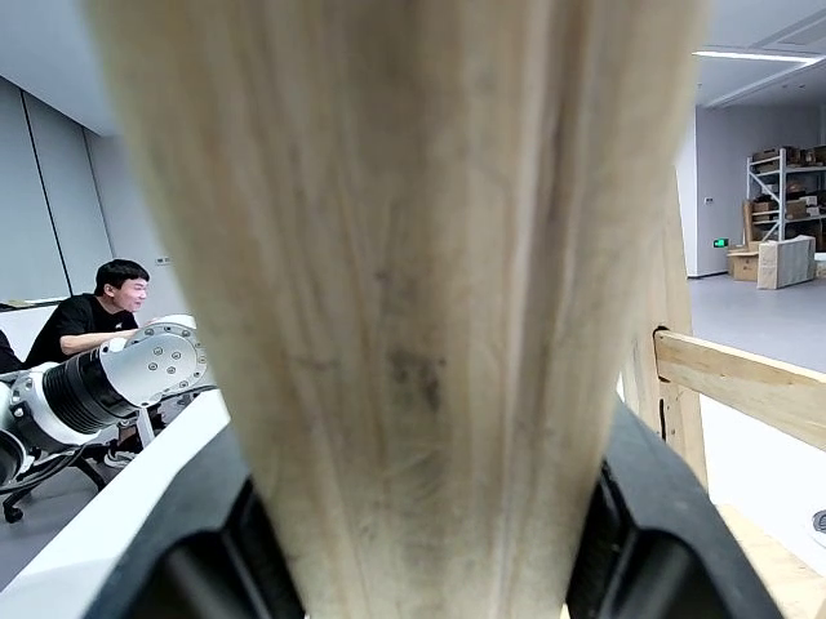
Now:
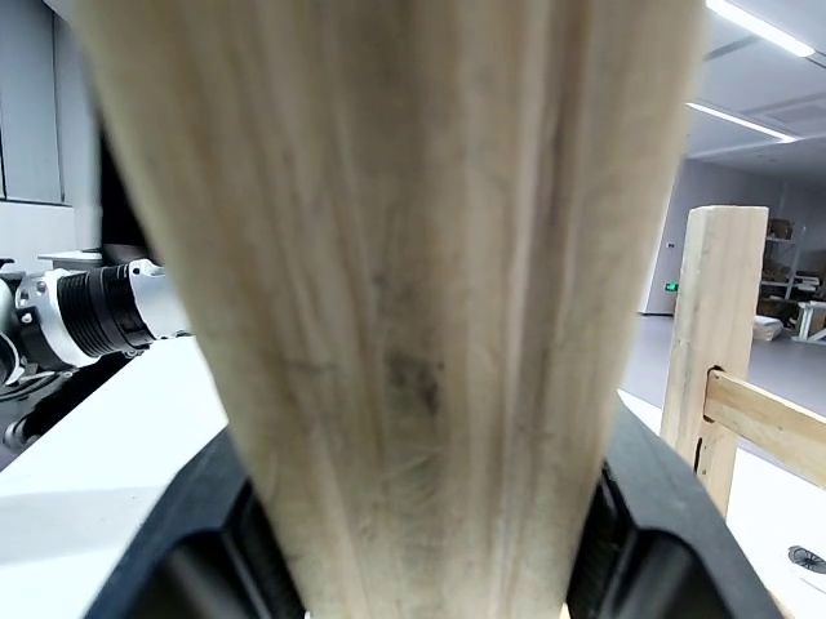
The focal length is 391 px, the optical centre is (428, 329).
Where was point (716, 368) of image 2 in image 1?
[661, 328]
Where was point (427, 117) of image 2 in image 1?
moved
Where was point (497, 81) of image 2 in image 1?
moved
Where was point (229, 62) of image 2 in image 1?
moved
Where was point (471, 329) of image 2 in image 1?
moved
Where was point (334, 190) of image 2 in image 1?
moved
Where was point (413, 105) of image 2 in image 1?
moved
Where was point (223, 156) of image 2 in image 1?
moved
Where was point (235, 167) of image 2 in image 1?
moved
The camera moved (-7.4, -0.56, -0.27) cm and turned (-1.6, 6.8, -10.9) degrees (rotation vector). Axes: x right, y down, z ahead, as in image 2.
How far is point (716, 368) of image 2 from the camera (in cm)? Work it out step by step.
In image 1: (661, 328)
Lens distortion: small
With the camera's turn undone = (661, 328) rotated by (1.6, -6.8, 10.9) degrees = (599, 355)
Parallax in x = 599 - 716 = -117 px
Pixels from centre = 599 - 428 = 171 px
Depth = (focal length × move right - pixels from centre × move ahead) / parallax = (391 × (-7.4) - 171 × (-0.27)) / (-117) = (-2893.4 - (-46.17)) / (-117) = -2847.23 / (-117) = 24.3 cm
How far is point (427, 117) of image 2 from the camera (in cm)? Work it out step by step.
In image 1: it moved, so can't triangulate
Depth by eye ≈ 3.9 cm
